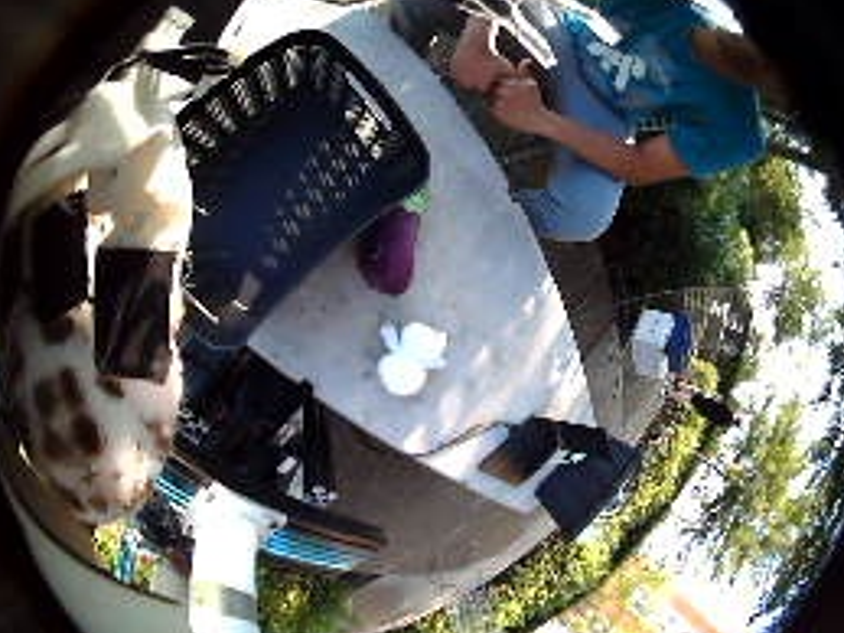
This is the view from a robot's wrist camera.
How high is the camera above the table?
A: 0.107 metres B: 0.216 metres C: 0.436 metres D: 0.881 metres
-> C: 0.436 metres
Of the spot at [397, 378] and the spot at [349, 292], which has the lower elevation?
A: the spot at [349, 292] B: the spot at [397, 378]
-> A: the spot at [349, 292]
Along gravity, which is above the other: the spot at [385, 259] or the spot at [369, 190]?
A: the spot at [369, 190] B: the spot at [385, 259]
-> B: the spot at [385, 259]
